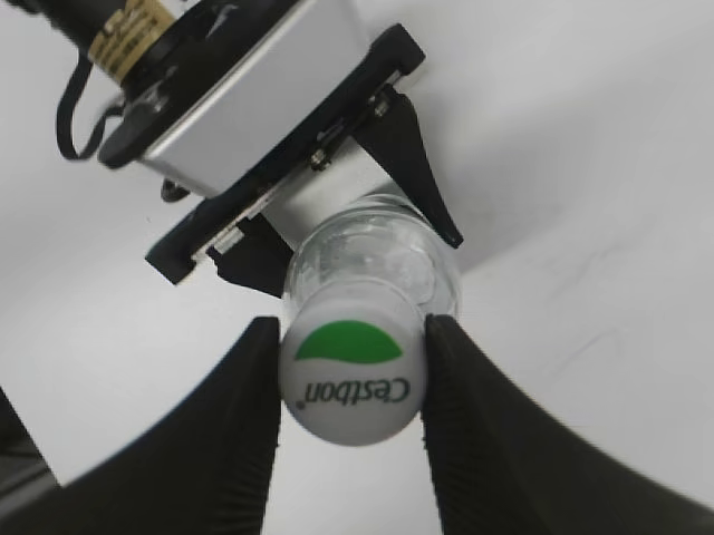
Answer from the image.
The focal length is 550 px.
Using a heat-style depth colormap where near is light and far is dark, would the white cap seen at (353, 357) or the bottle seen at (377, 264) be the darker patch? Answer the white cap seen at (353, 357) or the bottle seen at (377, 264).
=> the bottle
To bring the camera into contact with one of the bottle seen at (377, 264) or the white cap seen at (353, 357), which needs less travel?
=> the white cap
